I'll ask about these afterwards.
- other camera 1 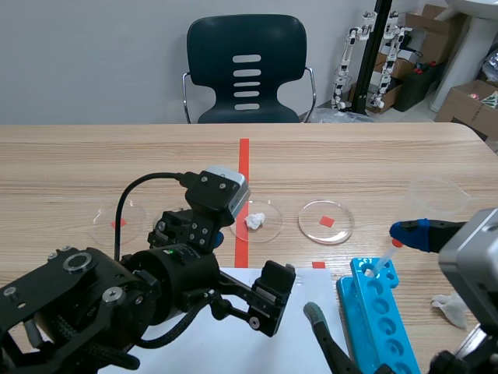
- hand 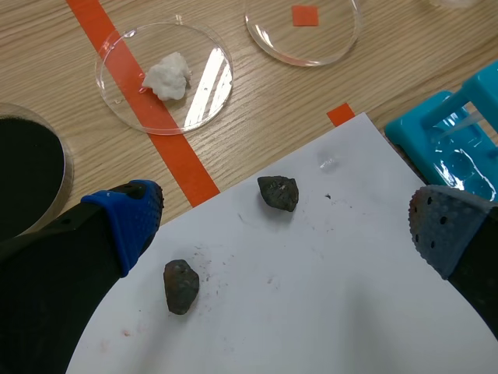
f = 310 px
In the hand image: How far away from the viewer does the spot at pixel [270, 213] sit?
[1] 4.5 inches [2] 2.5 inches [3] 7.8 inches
3
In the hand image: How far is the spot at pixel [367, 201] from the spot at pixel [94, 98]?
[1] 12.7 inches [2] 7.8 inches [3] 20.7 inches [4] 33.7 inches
2
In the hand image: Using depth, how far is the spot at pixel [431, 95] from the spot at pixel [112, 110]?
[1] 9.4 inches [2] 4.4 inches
1
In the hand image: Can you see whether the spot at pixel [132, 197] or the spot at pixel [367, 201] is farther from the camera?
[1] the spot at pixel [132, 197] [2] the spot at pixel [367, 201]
2
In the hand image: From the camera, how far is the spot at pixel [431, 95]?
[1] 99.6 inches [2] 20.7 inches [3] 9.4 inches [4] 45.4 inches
3
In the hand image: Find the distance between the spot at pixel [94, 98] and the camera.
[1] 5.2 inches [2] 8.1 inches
2
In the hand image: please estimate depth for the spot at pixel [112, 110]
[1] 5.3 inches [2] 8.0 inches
2
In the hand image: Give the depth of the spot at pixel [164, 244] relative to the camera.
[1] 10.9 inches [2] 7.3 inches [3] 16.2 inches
2
